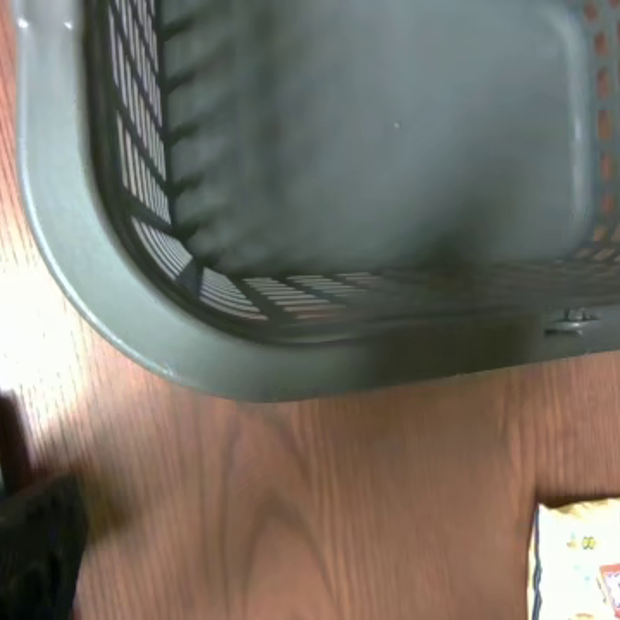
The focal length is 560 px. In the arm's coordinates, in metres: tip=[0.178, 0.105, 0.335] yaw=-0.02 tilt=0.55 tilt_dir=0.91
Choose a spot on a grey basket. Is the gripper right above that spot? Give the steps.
Grey basket: at (371, 192)
Going straight down, the gripper lands at: (255, 413)
Offset right in the image ~ 0.132 m
Offset up in the image ~ 0.119 m
Image right, in the arm's axes = (cos(yaw), sin(yaw)) = (cos(-0.02), sin(-0.02)) = (1.000, -0.020)
Image up, in the arm's axes = (-sin(yaw), cos(yaw)) = (0.020, 1.000)
Move = offset right * image right + offset up * image up = 0.132 * (1.000, -0.020) + 0.119 * (0.020, 1.000) = (0.134, 0.116) m
Target = tip + move = (0.178, 0.105) + (0.134, 0.116) = (0.312, 0.221) m
Length of the move = sqrt(0.134**2 + 0.116**2) = 0.177 m
Lined up (within 0.02 m)? 0.177 >= 0.02, so no
